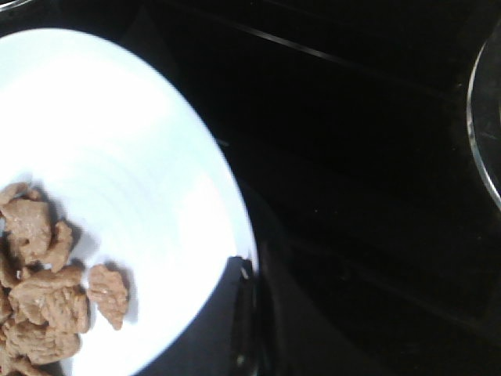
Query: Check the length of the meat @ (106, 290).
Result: Approx. 2.3 cm.
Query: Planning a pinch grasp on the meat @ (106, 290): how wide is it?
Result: Approx. 1.3 cm.
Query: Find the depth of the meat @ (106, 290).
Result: Approx. 15.1 cm.
